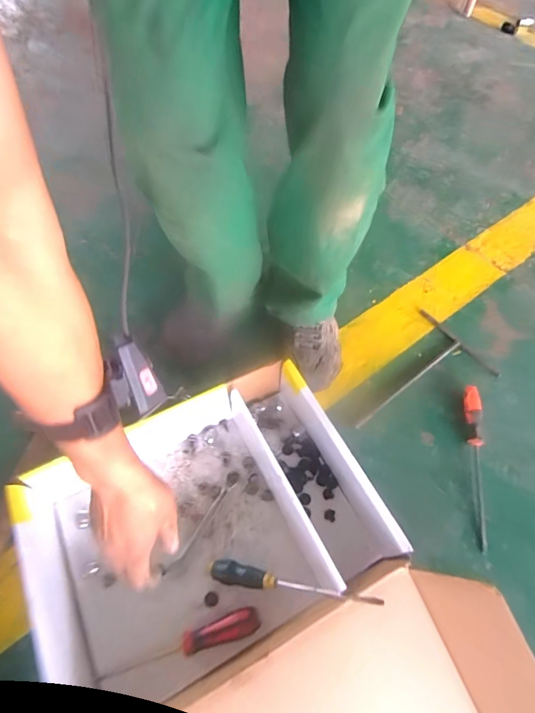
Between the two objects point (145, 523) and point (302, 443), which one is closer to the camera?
point (145, 523)

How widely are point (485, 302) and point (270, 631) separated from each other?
735 millimetres

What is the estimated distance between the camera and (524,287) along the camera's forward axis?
895mm

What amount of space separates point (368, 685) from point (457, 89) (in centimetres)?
148.4

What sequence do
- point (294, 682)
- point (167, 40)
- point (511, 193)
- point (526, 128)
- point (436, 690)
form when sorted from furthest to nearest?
1. point (526, 128)
2. point (511, 193)
3. point (294, 682)
4. point (436, 690)
5. point (167, 40)

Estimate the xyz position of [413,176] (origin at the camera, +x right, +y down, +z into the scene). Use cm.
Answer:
(38.9, -47.6, 106.5)

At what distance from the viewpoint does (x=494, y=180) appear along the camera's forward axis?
3.484ft

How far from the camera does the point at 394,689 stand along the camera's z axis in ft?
1.786

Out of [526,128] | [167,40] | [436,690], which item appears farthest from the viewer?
[526,128]

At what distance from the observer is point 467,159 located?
1.093m

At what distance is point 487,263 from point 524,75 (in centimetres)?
88.3

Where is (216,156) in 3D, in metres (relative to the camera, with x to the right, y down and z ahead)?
(-0.058, -0.228, 0.458)

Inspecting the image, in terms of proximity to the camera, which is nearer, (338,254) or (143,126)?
(143,126)

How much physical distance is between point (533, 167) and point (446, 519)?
0.978 metres

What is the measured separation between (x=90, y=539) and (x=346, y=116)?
64.7 centimetres

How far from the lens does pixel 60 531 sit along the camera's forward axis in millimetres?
597

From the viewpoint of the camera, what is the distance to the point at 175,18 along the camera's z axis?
0.360 metres

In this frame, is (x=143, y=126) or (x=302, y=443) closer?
(x=143, y=126)

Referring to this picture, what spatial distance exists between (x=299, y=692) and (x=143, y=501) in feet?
1.452

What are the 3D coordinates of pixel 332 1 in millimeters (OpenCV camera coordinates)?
(59, -324, 366)

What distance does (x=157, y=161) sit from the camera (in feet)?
1.352

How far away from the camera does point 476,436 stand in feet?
2.275

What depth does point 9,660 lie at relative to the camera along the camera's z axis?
1.734ft
